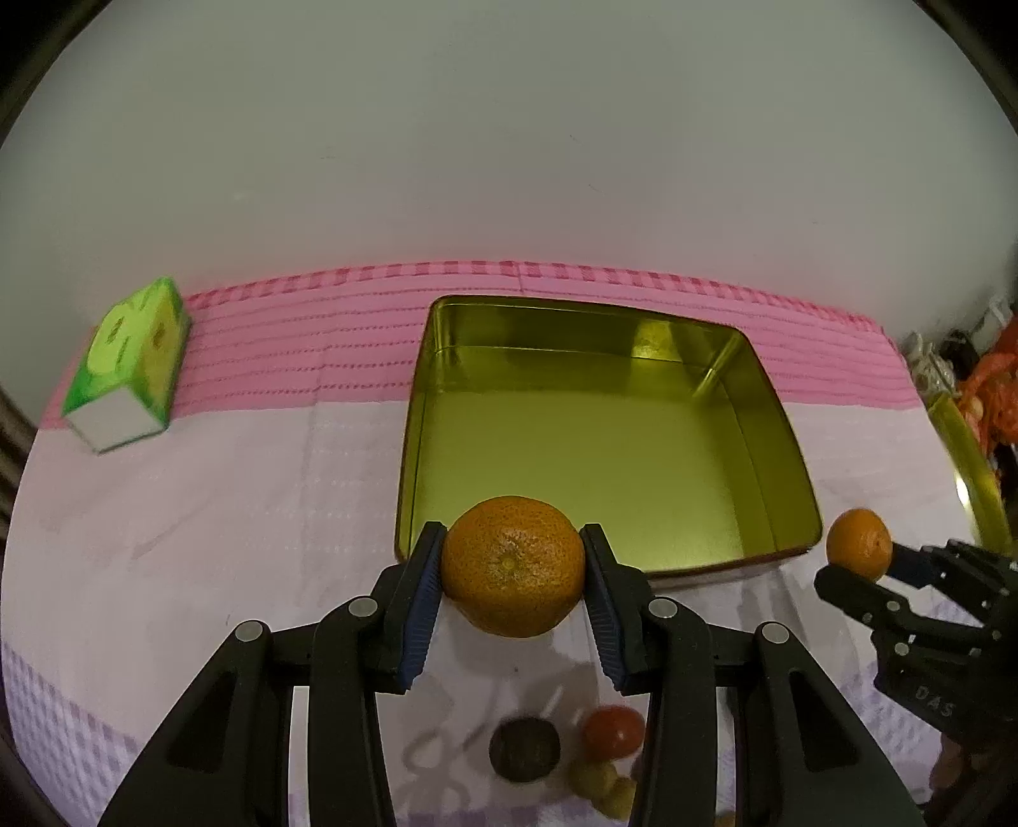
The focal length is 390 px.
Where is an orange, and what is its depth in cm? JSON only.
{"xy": [513, 565], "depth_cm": 9.3}
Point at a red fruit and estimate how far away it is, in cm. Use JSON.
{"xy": [612, 731], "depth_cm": 12.9}
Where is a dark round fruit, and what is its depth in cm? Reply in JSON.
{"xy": [523, 749], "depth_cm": 12.5}
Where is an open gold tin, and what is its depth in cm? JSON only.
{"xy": [772, 408], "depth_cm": 22.3}
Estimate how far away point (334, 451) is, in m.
0.219
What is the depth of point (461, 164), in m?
0.257
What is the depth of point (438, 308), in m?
0.243
